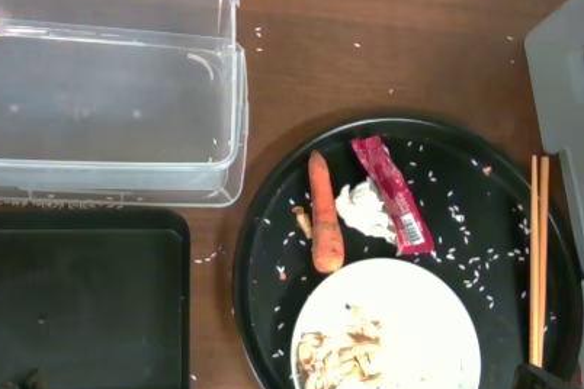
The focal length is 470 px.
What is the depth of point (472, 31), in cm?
58.0
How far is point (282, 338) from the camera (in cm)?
45.1
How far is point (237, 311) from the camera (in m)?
0.440
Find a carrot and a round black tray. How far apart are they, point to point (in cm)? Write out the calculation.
Carrot: pixel (329, 237), depth: about 45.5 cm
Round black tray: pixel (442, 153), depth: about 52.5 cm
Offset in the image plane: about 16.2 cm
Depth offset = 52.5 - 45.5 = 7.0 cm
Distance = sqrt(offset in the image plane^2 + depth offset^2) = sqrt(16.2^2 + 7.0^2) = 17.6 cm
